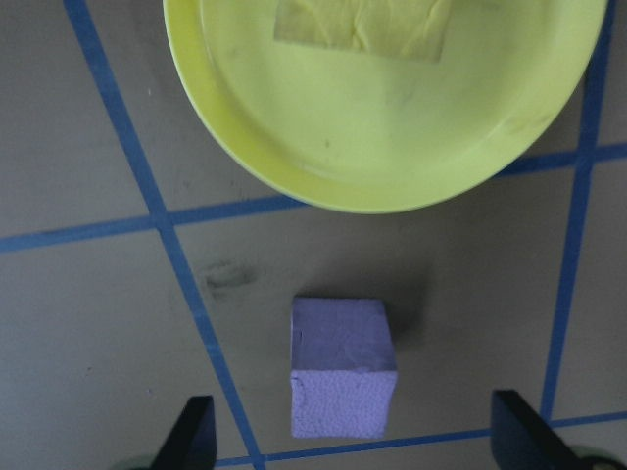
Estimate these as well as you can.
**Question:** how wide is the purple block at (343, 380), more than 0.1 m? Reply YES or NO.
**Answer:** NO

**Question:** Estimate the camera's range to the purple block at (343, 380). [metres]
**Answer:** 0.242 m

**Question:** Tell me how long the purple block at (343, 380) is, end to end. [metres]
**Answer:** 0.082 m

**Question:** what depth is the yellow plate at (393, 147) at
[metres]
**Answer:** 0.236 m

